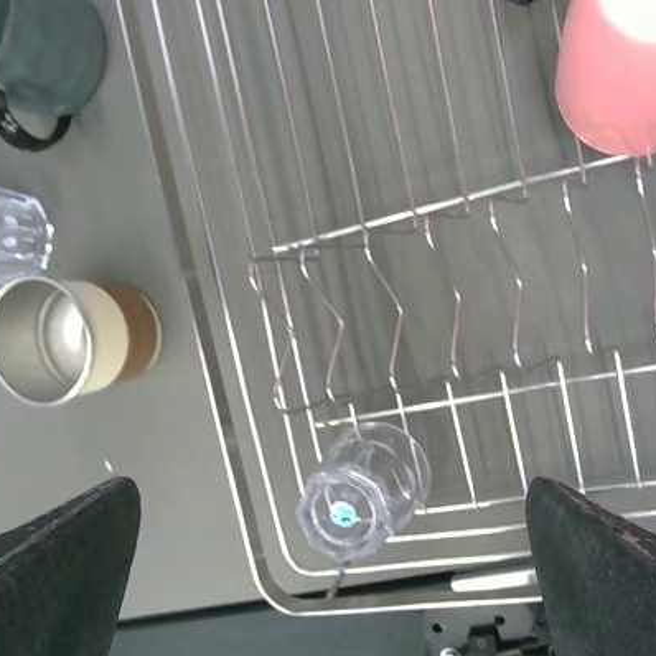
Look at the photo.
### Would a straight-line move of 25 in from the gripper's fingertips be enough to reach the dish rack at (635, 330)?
yes

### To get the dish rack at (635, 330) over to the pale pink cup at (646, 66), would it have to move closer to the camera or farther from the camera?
closer

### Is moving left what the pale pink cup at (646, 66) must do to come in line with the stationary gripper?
yes

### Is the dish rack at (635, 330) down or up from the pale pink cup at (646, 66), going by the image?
down

